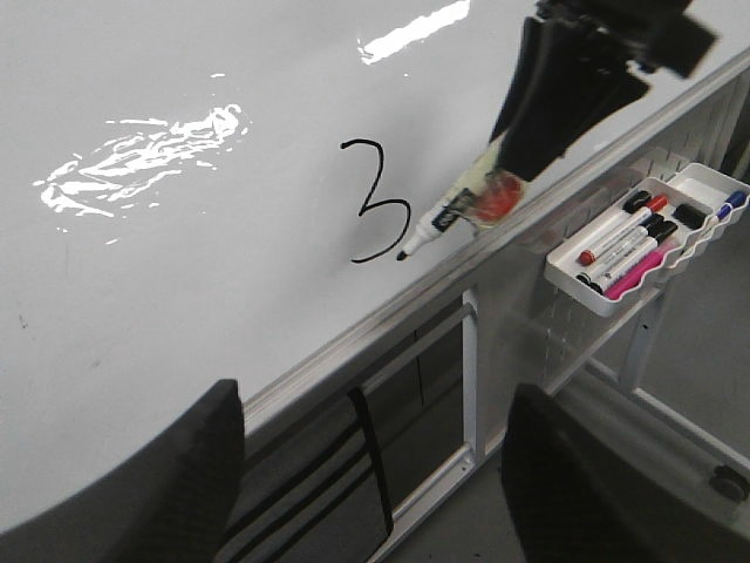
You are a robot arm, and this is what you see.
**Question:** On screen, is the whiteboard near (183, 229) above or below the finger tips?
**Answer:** above

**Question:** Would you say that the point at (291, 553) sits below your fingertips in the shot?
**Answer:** yes

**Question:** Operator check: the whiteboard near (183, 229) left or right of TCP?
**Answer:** left

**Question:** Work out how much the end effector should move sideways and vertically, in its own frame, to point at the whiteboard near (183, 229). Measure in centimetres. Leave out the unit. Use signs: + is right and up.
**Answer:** -10.4, -2.7

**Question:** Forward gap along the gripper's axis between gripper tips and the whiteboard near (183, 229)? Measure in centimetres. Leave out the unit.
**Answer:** 21.4

